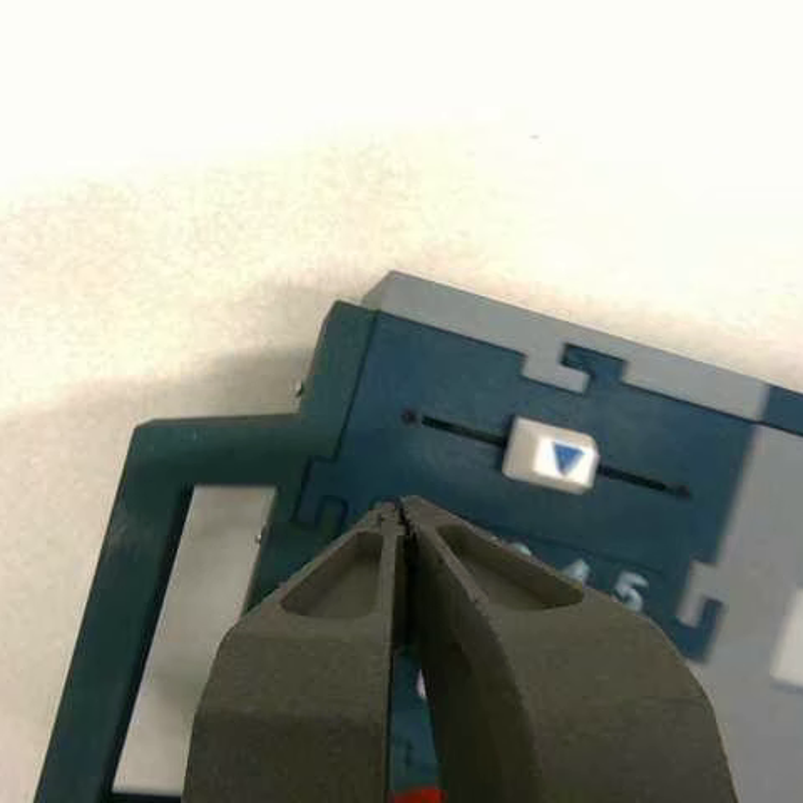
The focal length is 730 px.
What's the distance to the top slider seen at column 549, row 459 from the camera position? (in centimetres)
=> 17.3 centimetres.
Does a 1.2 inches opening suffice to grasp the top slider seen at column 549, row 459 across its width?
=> Yes.
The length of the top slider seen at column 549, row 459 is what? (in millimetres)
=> 23 millimetres.
